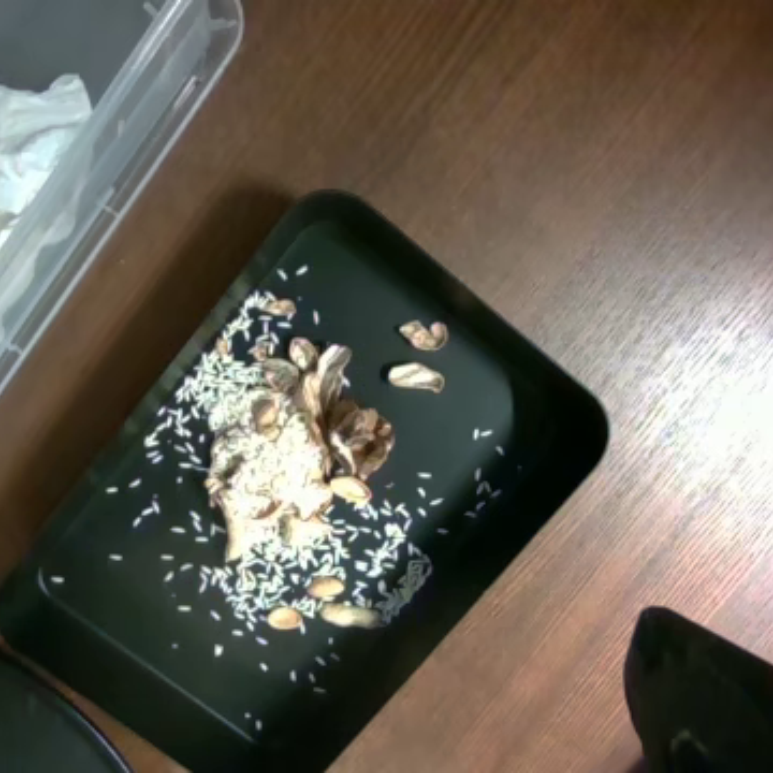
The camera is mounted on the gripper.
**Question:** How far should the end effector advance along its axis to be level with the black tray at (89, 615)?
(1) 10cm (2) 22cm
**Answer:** (2)

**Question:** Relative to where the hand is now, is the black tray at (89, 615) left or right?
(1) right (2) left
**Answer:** (2)

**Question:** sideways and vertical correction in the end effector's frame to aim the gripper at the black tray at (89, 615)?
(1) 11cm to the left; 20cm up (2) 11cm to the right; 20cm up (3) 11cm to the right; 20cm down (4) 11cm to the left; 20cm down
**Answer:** (4)

